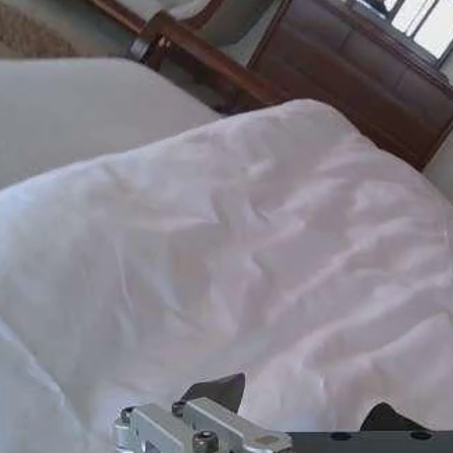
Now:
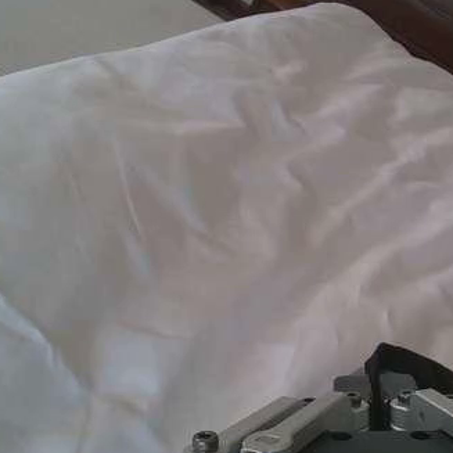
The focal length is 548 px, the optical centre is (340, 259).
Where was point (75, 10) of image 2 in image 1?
[75, 98]
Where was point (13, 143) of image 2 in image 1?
[43, 241]
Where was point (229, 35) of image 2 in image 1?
[211, 136]
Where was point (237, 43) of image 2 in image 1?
[218, 144]
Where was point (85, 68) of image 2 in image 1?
[93, 174]
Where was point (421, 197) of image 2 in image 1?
[368, 283]
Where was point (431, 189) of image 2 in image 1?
[377, 276]
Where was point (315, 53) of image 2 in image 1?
[286, 150]
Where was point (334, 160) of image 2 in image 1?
[293, 249]
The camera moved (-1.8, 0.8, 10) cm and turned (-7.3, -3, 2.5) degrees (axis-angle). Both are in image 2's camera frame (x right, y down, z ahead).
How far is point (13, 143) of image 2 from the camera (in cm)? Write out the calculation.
In image 1: (43, 241)
Lens distortion: small
Corrected for the turn = (43, 241) rotated by (7.3, 3, -2.5) degrees = (74, 184)
Shift in x = 74 - 13 = 61 px
Pixels from centre = 74 - 340 = -266 px
Depth = (focal length * move right - pixels from centre * move ahead) / shift = (548 * (-1.8) - (-266) * 10) / 61 = (-986.4 - (-2660)) / 61 = 1673.6 / 61 = 27.4 cm
